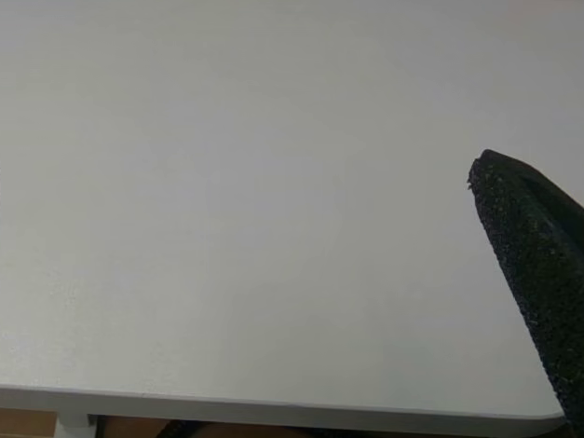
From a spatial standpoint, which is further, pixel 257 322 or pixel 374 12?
pixel 374 12

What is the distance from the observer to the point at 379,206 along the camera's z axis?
0.982 feet

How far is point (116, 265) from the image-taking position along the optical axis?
0.250m

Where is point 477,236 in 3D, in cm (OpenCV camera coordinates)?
(8.4, 0.8, 29.7)

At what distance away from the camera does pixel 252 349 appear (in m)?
0.237

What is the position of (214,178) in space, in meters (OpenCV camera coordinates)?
(-0.038, -0.020, 0.293)

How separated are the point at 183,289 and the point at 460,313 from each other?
0.381ft

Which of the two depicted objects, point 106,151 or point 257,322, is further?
point 106,151

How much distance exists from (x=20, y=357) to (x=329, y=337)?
0.121 metres

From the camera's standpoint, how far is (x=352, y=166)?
315 millimetres

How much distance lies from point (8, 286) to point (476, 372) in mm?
189

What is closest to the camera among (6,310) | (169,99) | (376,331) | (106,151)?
(6,310)

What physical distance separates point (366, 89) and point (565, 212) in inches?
10.32

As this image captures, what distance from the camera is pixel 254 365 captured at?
233 mm

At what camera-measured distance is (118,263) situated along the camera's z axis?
0.251 meters

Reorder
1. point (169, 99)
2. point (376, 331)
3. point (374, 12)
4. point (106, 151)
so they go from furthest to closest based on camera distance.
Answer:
point (374, 12) → point (169, 99) → point (106, 151) → point (376, 331)

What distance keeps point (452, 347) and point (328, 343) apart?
5.0 cm

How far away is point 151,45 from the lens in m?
0.355

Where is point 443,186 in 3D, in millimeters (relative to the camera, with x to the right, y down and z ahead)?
(74, -16, 315)

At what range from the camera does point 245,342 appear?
9.42 inches

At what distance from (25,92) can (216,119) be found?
10.7 cm

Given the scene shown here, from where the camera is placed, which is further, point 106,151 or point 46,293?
point 106,151

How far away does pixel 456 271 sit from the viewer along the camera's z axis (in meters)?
0.281
